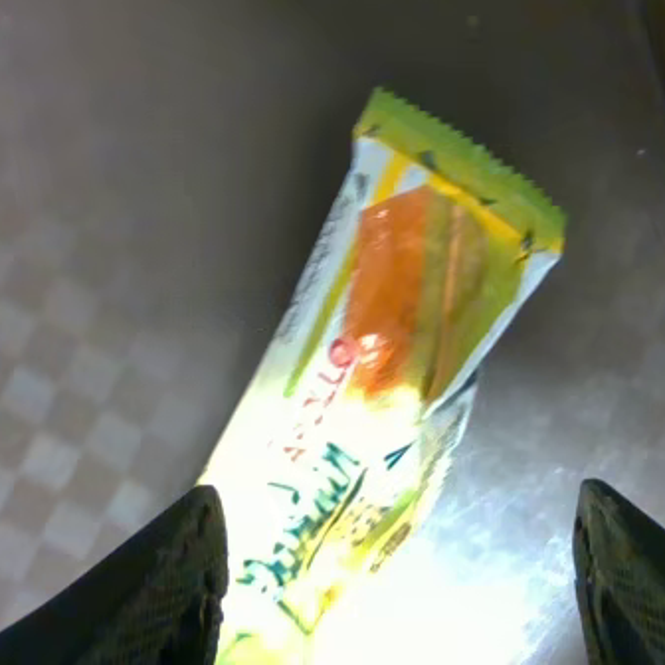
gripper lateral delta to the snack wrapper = 0.4 in to the right.
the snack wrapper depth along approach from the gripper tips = 1.9 in.
